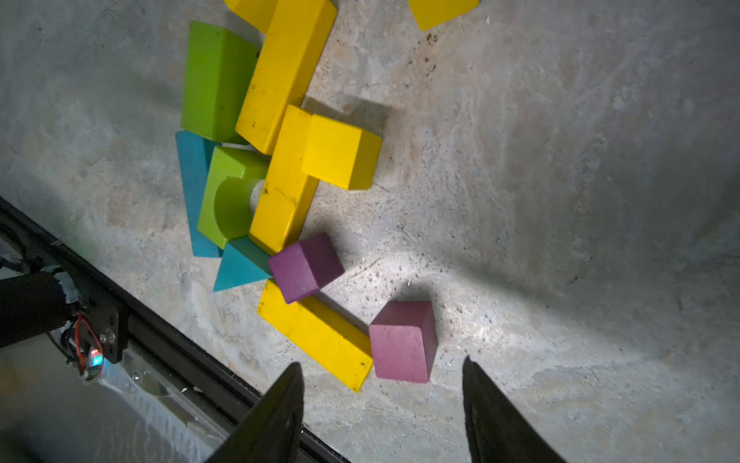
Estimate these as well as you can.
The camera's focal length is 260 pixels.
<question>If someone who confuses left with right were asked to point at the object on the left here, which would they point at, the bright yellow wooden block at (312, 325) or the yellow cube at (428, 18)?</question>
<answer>the yellow cube</answer>
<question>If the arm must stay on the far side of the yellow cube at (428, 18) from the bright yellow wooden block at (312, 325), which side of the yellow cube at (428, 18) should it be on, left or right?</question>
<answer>right</answer>
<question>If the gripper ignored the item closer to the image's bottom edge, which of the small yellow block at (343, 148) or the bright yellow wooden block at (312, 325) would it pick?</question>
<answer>the small yellow block</answer>
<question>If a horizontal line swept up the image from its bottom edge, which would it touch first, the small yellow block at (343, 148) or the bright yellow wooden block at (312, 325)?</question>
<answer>the bright yellow wooden block</answer>
